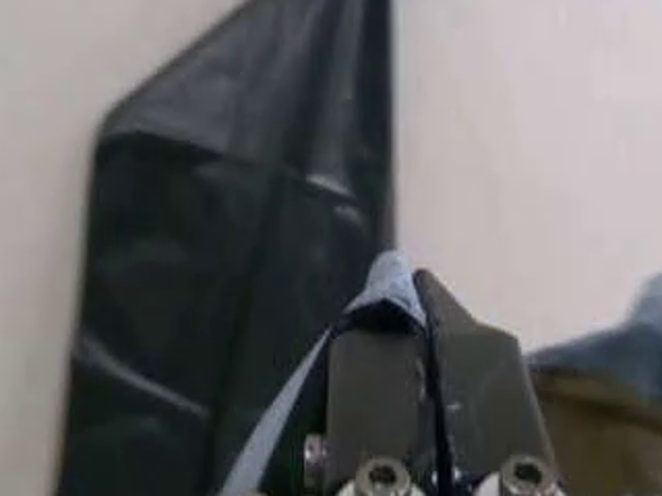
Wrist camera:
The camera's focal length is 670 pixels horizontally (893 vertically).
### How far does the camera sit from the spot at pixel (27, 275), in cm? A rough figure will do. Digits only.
43

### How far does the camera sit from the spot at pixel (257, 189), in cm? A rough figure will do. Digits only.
42

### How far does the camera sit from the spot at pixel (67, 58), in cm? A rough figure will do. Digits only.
41

